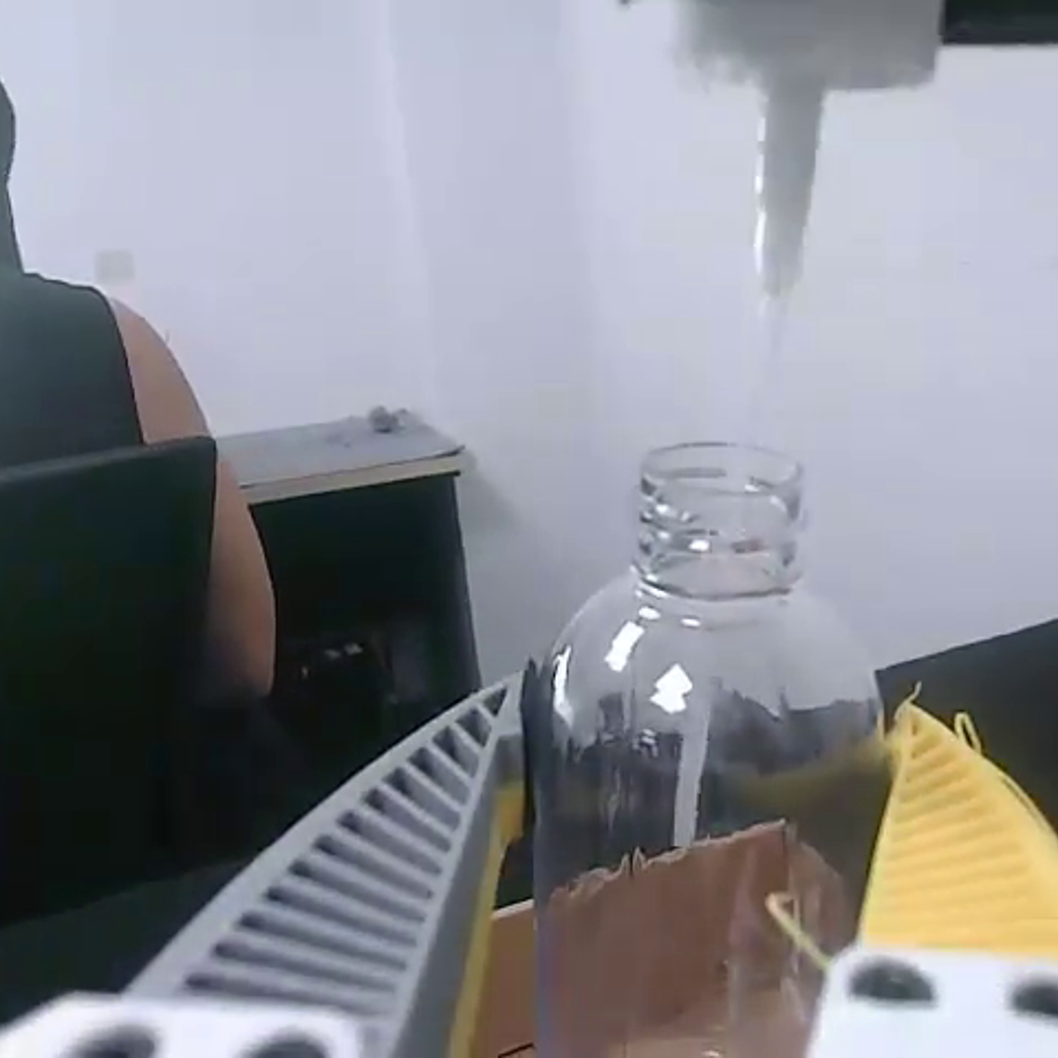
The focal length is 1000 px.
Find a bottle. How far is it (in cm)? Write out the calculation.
Pixel: (710, 759)
Opposite edges: (529, 757), (883, 742)
Size in the image = √((883 − 529)² + (757 − 742)²) = 354 px
Actual size ≈ 4.2 cm
Distance = focal length × actual size ÷ size in the image = 1000 × 4.2 ÷ 354 = 11.9 cm
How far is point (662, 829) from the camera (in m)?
0.111
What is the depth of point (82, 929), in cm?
43.3
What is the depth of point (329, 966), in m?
0.082
